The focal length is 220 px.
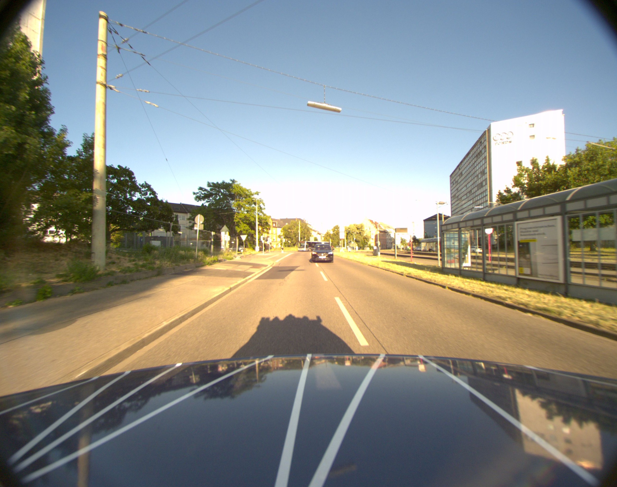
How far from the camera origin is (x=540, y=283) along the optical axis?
6467 mm

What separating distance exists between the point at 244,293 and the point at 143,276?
4.26 meters

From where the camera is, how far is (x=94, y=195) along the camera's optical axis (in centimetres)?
751

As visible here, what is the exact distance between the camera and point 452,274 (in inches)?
419

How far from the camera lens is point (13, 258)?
669 centimetres

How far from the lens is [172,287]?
7777mm

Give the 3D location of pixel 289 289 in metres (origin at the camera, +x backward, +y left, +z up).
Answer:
(-8.13, 0.75, -1.63)

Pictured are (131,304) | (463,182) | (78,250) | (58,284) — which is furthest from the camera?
(463,182)

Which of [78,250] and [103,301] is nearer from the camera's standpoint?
[103,301]

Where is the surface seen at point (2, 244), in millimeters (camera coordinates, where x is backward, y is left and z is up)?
(-6112, 8674, 47)

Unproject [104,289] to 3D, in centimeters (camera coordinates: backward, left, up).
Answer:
(-681, 647, -135)

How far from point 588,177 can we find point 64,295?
5126 centimetres

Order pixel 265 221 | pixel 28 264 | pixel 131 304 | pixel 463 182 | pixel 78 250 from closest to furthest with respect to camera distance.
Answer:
pixel 131 304 < pixel 28 264 < pixel 78 250 < pixel 265 221 < pixel 463 182

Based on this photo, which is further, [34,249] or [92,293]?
[34,249]

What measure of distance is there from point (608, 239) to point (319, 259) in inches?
600

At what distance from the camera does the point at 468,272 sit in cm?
954

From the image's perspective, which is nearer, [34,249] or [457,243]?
[34,249]

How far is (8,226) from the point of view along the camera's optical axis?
617 cm

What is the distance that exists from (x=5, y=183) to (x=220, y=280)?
255 inches

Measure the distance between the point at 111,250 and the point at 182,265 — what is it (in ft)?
10.2

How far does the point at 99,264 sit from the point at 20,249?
2358 millimetres

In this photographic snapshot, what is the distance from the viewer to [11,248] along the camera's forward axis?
6.91m

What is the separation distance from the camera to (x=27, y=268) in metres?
6.58
